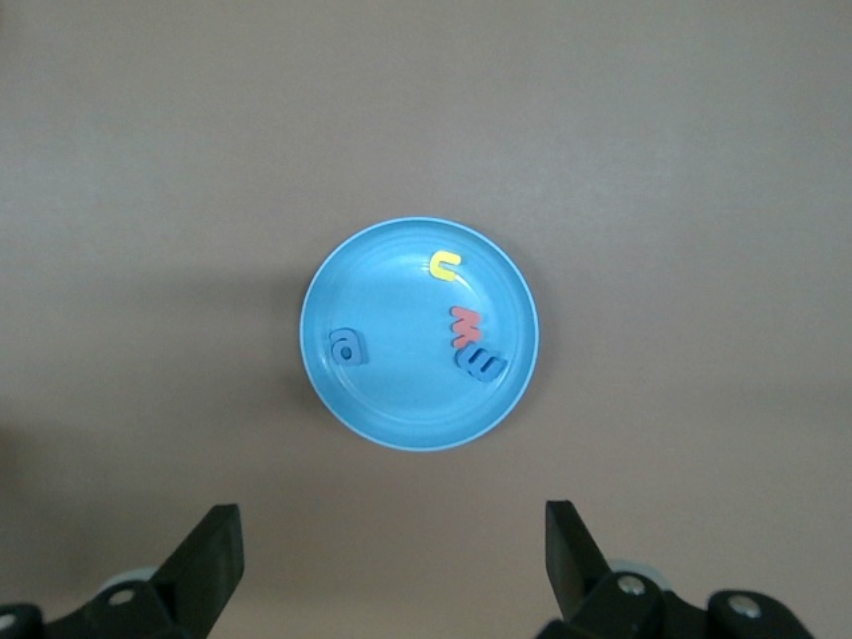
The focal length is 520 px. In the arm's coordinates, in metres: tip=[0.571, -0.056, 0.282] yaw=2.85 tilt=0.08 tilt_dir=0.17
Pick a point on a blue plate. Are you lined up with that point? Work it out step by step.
Blue plate: pixel (418, 329)
Where the gripper would land: (436, 341)
Offset right in the image ≈ -0.016 m
Offset up in the image ≈ 0.011 m
Image right, in the arm's axes = (cos(yaw), sin(yaw)) = (cos(2.85), sin(2.85)) = (-0.958, 0.287)
Image up, in the arm's axes = (-sin(yaw), cos(yaw)) = (-0.287, -0.958)
Move = offset right × image right + offset up × image up = -0.016 × (-0.958, 0.287) + 0.011 × (-0.287, -0.958) = (0.012, -0.015) m
Goal = tip + move = (0.571, -0.056) + (0.012, -0.015) = (0.583, -0.071) m
Length of the move = √(0.012² + (-0.015)²) = 0.019 m
Lined up (within 0.02 m)? 0.019 < 0.02, so yes
